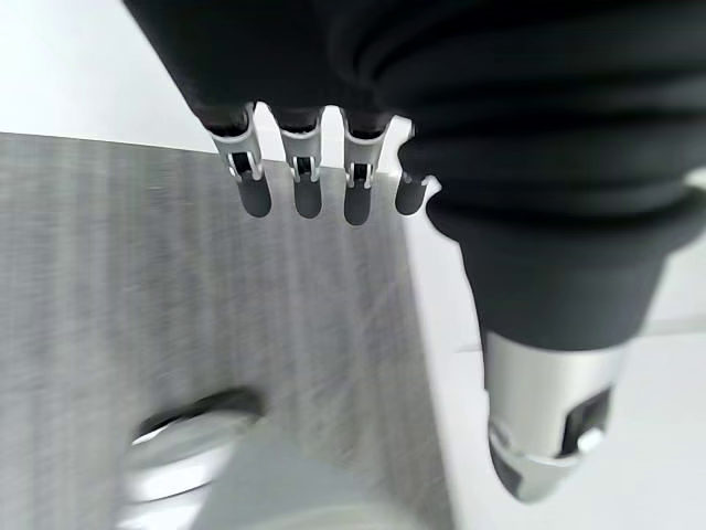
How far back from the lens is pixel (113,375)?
54.0 cm
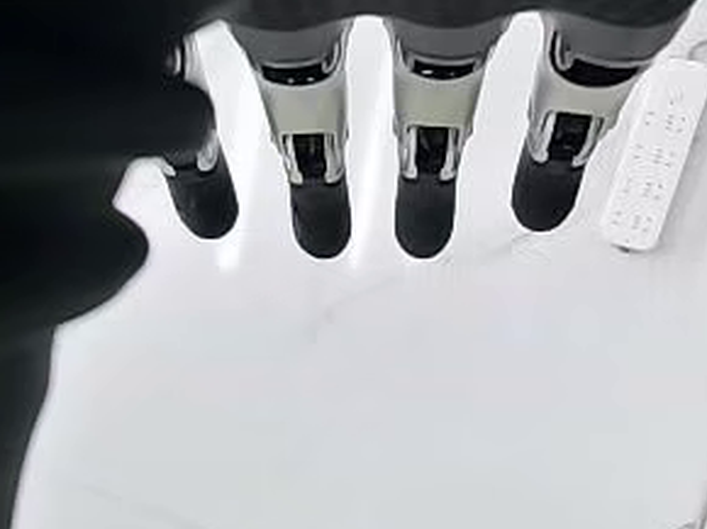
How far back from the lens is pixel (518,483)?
102.8 cm
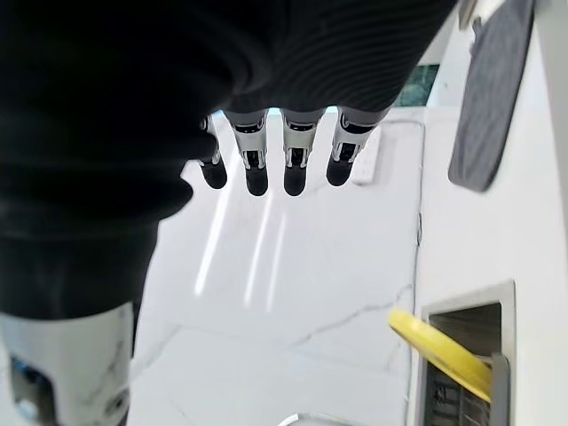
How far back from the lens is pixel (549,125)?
32.3 cm
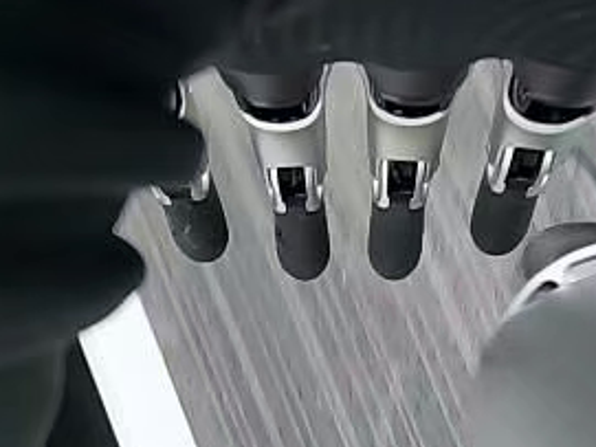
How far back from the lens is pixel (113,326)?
64.7 cm
